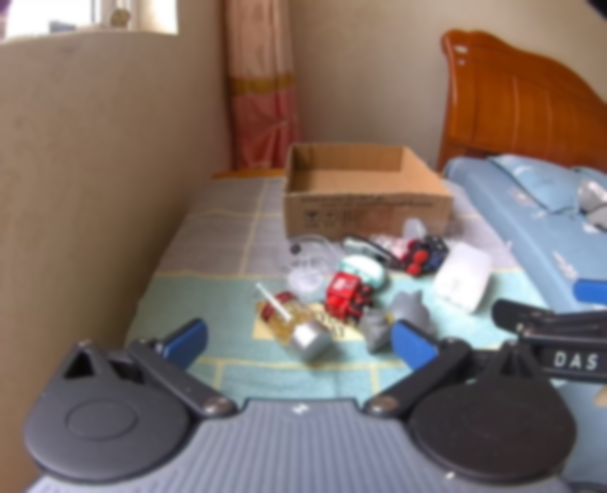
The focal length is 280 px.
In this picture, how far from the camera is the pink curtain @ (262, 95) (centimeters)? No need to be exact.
82 centimeters
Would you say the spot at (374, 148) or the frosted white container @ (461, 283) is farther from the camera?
the spot at (374, 148)
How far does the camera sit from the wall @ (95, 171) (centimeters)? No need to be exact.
30 centimeters
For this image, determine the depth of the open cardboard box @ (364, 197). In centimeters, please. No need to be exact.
37 centimeters
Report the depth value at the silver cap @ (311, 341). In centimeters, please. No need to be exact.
24 centimeters
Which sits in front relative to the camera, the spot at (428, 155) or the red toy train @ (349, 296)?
the red toy train @ (349, 296)
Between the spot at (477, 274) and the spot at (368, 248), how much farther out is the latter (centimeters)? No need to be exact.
6 centimeters
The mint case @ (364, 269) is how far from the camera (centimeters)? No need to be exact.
33 centimeters
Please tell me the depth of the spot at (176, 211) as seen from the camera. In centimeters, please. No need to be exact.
57 centimeters
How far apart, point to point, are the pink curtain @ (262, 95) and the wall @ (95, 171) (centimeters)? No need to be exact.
68 centimeters
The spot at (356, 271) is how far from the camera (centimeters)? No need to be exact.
34 centimeters
